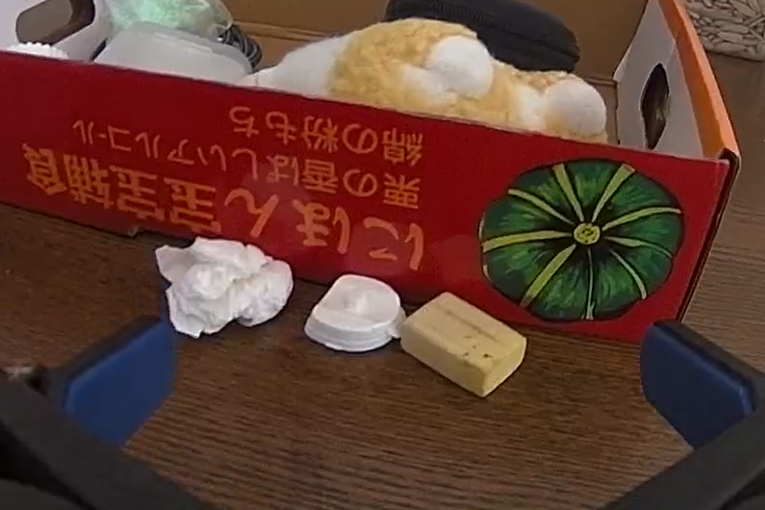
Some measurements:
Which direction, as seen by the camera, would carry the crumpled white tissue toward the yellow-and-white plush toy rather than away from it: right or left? Right.
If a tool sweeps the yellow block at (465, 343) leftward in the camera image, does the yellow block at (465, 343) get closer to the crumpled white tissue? Yes.
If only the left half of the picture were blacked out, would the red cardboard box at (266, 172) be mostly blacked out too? Yes.
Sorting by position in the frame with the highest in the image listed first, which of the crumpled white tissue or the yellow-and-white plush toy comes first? The yellow-and-white plush toy.
